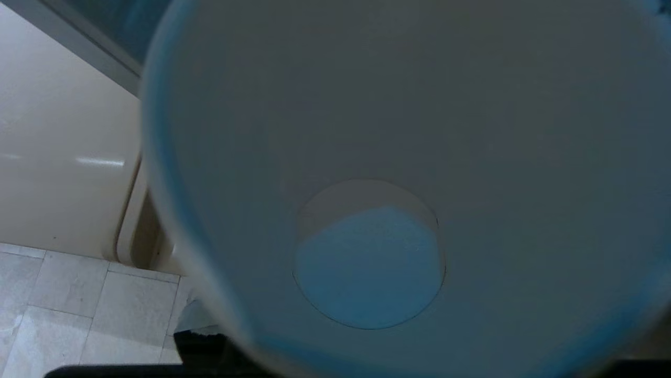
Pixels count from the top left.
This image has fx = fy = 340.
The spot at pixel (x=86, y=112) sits 38.6 centimetres from the camera.
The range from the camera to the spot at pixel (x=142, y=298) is 131.6 centimetres.
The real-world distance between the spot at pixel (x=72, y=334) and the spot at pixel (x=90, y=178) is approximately 141.2 centimetres.
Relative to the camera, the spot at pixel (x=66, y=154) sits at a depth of 37.4 centimetres.
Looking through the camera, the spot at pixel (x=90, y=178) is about 35.6 centimetres away.
